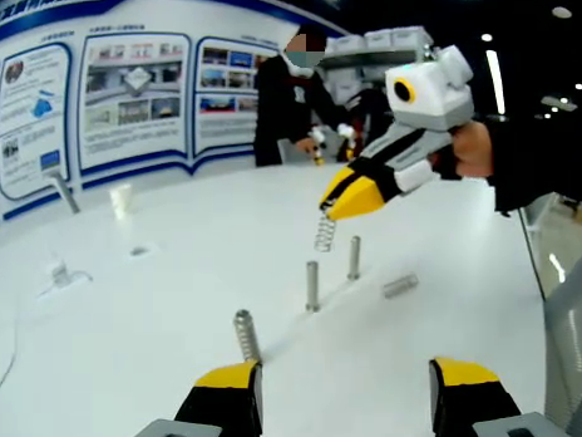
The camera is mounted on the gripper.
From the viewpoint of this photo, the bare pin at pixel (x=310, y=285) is 269 millimetres away.
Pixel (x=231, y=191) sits 841 millimetres from the camera.
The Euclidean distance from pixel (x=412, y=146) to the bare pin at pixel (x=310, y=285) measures 171 millimetres.
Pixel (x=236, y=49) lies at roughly 2112 millimetres from the camera.
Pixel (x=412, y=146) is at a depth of 219 millimetres.
